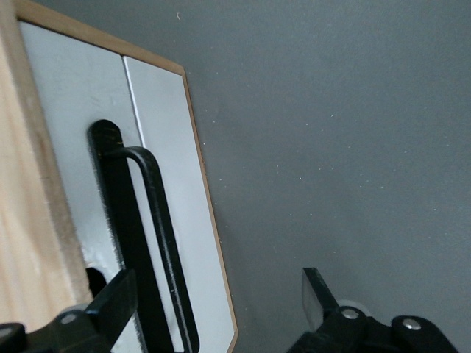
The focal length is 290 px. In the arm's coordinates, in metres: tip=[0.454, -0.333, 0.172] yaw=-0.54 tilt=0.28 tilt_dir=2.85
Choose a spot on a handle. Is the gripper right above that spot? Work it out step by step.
Handle: pixel (110, 152)
Where the gripper would land: (271, 208)
Gap right in the image ≈ -0.081 m
Gap up in the image ≈ 0.076 m
Image right, in the arm's axes = (cos(yaw), sin(yaw)) = (cos(-0.54), sin(-0.54)) = (0.858, -0.514)
Image up, in the arm's axes = (-sin(yaw), cos(yaw)) = (0.514, 0.858)
Move = gap right * image right + gap up * image up = -0.081 * (0.858, -0.514) + 0.076 * (0.514, 0.858) = (-0.030, 0.107) m
Target = tip + move = (0.454, -0.333) + (-0.030, 0.107) = (0.424, -0.226) m
Length of the move = sqrt((-0.030)^2 + 0.107^2) = 0.111 m
Lined up (within 0.02 m)? 0.111 >= 0.02, so no
